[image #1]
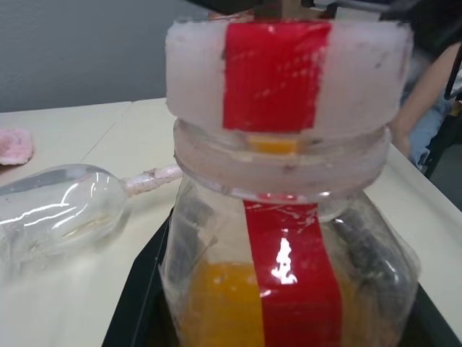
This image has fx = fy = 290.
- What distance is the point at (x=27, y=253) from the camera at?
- Around 198 millimetres.
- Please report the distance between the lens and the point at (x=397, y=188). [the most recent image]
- Close to 262 millimetres.
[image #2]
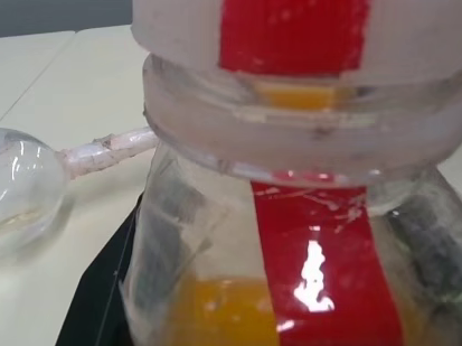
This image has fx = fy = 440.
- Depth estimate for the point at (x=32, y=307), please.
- Roughly 200 millimetres from the viewpoint.
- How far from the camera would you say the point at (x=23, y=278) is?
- 213 millimetres from the camera.
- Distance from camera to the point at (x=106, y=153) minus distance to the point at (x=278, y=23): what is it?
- The gap is 154 millimetres.
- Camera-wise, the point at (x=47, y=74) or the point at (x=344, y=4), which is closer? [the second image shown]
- The point at (x=344, y=4), I think.
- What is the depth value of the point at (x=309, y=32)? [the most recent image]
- That's 73 millimetres.
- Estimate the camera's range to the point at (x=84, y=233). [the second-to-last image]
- About 212 millimetres from the camera.
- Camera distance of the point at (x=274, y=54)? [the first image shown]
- Around 71 millimetres.
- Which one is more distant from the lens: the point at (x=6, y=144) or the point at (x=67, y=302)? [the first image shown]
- the point at (x=6, y=144)
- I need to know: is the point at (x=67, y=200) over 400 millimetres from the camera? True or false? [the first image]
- False
